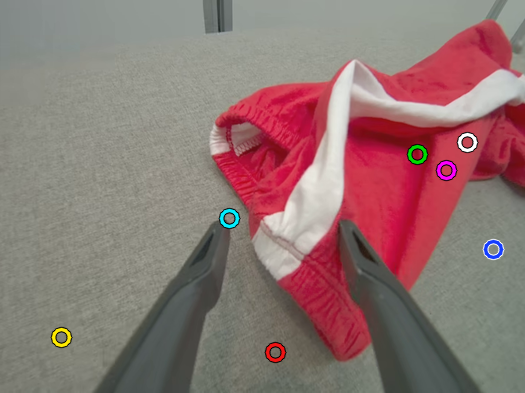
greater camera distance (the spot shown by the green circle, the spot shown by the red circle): the spot shown by the green circle
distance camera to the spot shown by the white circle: 146 mm
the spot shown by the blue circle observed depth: 159 mm
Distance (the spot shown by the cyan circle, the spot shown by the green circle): 117 mm
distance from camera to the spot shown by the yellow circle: 116 mm
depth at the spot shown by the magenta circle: 139 mm
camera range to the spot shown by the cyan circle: 155 mm
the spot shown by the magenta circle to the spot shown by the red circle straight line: 131 mm
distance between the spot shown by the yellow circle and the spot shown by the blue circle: 244 mm
